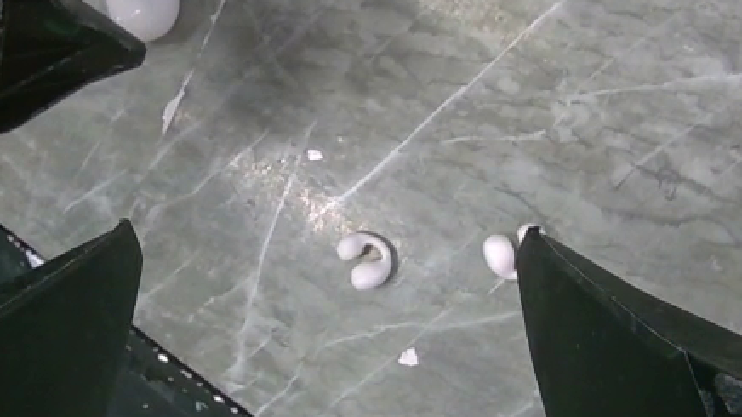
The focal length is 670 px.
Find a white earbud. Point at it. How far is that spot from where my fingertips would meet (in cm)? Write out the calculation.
Where the fingertips would meet: at (325, 246), depth ≈ 14.9 cm
White earbud: at (373, 273), depth ≈ 31.0 cm
Forward = object depth − fingertip depth = 31.0 − 14.9 = 16.1 cm
Right of the fingertips ≈ 1.6 cm
Down from the fingertips ≈ 3.2 cm
Distance = √(forward² + right² + down²) = √(16.1² + 1.6² + 3.2²) = 16.5 cm
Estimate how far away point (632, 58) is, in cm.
28.2
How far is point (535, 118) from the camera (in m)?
0.29
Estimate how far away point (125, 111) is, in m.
0.37
